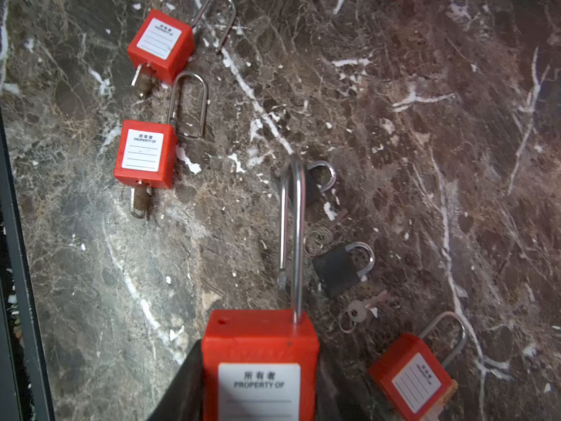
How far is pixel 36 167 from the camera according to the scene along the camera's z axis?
177mm

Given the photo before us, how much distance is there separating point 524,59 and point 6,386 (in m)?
0.55

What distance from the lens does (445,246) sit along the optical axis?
23.4 cm

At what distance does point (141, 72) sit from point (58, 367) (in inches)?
9.13

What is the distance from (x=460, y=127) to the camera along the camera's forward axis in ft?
0.85

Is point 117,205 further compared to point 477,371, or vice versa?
point 477,371

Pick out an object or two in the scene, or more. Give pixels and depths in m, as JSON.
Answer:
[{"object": "black padlock", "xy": [336, 269], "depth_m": 0.198}, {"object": "loose key", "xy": [361, 309], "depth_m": 0.206}, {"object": "bench", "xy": [469, 164], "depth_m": 0.254}, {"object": "red padlock", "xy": [259, 339], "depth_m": 0.077}]

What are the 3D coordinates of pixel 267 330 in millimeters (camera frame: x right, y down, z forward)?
(-5, 39, 81)

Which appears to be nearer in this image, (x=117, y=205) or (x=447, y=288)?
(x=117, y=205)

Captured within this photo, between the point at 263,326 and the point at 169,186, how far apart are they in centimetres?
14.8

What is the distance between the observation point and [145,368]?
0.17 meters

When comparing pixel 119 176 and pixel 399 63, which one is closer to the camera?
pixel 119 176

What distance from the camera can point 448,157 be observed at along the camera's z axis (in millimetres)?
251

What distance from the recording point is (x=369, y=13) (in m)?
0.27

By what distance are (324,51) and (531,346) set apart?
31.6cm

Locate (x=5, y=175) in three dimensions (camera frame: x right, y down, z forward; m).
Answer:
(-0.224, -0.027, 0.171)

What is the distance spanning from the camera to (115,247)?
17.8 cm

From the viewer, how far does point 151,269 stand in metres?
0.18
